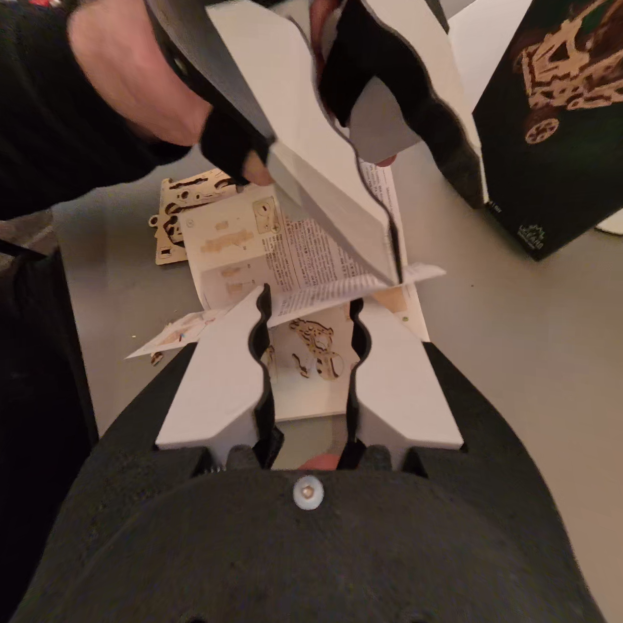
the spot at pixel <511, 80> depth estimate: 0.131 m
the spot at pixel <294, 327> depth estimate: 0.199 m
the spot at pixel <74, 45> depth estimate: 0.127 m
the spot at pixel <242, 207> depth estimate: 0.218 m
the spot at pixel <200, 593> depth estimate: 0.038 m
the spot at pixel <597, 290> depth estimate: 0.156 m
